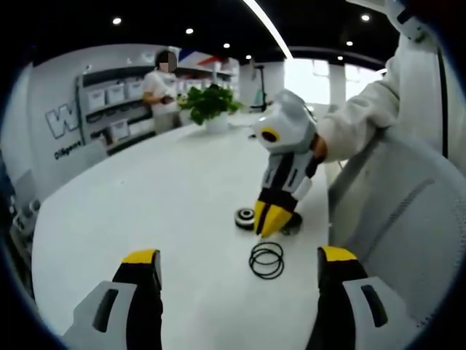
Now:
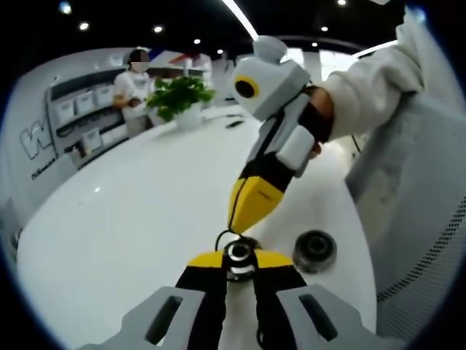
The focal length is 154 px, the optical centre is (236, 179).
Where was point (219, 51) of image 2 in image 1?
[248, 56]
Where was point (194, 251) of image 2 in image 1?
[220, 217]
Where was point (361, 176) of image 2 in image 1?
[340, 187]
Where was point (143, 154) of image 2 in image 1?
[177, 151]
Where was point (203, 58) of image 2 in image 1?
[232, 63]
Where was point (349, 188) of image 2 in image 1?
[329, 198]
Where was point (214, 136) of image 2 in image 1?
[238, 144]
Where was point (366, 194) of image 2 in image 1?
[342, 201]
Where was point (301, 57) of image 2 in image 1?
[327, 70]
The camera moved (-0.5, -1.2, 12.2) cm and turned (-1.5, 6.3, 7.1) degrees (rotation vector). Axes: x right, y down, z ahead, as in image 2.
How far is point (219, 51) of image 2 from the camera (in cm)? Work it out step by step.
Match in image 1: (248, 56)
Lens distortion: too large to triangulate
Depth by eye ≈ 377.7 cm
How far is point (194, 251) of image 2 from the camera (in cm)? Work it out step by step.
Match in image 1: (220, 217)
Lens distortion: too large to triangulate
Depth by eye ≈ 15.1 cm
